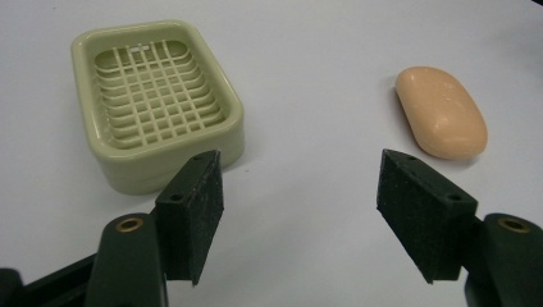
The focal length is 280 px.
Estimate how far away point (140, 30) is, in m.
0.201
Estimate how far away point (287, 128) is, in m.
0.203
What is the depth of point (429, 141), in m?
0.195
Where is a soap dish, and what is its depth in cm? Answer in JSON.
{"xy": [154, 104], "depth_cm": 18.2}
